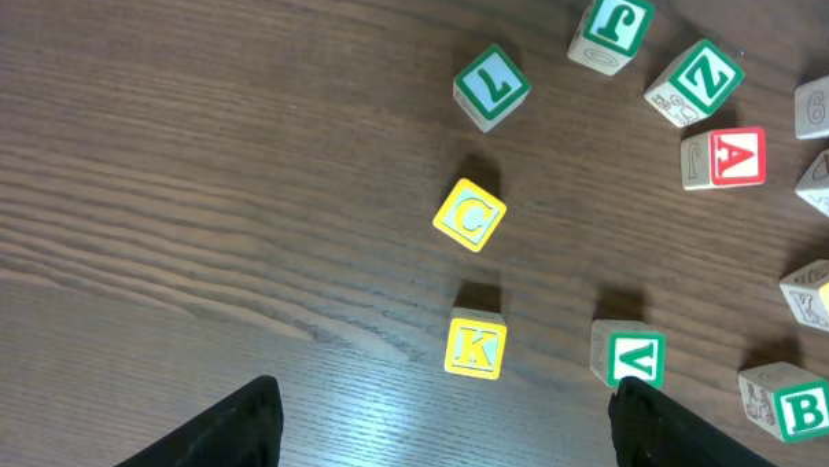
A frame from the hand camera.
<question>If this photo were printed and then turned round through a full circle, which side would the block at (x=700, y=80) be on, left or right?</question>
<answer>Right</answer>
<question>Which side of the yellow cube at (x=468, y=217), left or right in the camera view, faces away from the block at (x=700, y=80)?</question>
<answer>Left</answer>
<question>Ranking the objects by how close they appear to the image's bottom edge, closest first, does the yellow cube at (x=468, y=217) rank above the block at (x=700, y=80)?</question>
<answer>Yes</answer>
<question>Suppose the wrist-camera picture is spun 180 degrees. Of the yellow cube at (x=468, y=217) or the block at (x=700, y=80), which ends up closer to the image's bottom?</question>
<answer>The block</answer>
